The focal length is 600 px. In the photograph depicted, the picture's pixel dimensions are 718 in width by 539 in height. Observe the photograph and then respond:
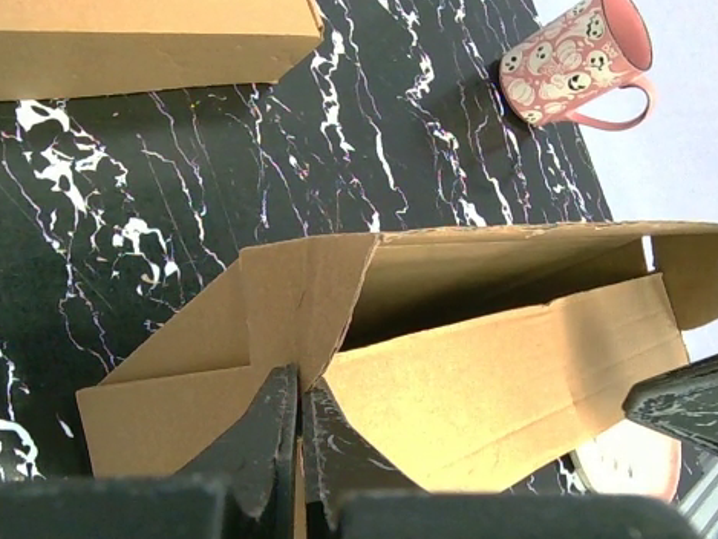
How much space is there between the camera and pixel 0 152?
0.302 meters

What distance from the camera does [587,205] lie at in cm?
69.9

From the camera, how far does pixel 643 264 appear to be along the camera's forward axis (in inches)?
12.84

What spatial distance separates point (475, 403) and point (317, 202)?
10.46 inches

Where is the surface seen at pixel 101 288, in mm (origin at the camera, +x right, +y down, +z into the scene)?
(-141, 10, 316)

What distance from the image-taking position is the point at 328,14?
50.2cm

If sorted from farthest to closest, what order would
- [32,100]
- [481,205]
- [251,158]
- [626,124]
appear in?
[626,124], [481,205], [251,158], [32,100]

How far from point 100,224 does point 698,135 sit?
0.669 metres

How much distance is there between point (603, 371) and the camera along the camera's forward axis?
0.262m

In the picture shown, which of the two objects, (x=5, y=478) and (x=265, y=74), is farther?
(x=265, y=74)

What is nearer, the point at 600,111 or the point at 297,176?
the point at 297,176

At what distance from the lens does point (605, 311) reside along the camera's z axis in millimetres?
276

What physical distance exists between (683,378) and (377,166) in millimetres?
310

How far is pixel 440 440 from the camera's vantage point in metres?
0.181

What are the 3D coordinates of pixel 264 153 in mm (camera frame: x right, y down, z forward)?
(-67, -80, 417)

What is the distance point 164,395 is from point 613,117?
721mm

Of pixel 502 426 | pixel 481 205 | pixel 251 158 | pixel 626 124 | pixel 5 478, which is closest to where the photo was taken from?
pixel 502 426

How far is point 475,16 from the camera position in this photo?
65.4cm

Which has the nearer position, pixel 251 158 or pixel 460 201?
pixel 251 158

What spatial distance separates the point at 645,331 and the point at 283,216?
0.760 feet

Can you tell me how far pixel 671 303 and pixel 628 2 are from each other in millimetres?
394

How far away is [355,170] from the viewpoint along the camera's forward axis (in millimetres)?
472

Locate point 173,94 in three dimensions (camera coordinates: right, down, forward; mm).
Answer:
(-120, -113, 383)
